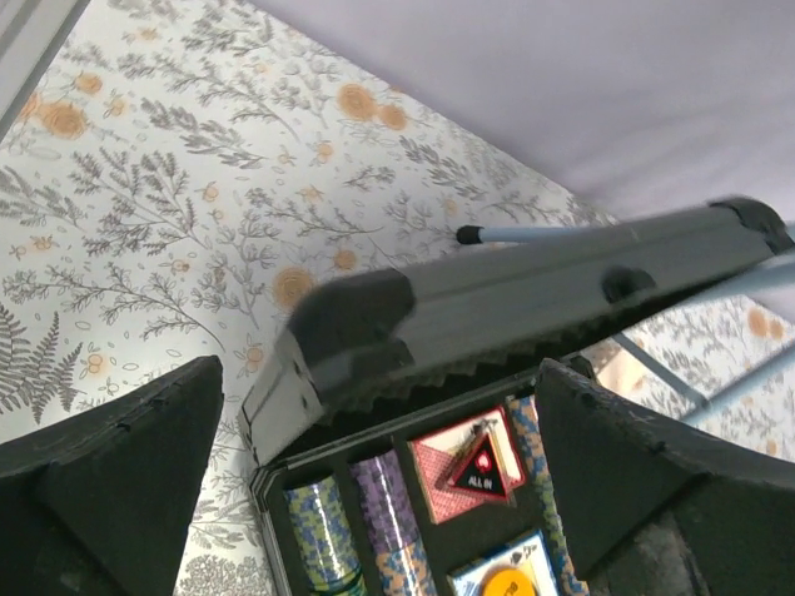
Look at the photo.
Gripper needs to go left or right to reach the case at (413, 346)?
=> Right.
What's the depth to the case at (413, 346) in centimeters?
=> 21.2 centimetres.
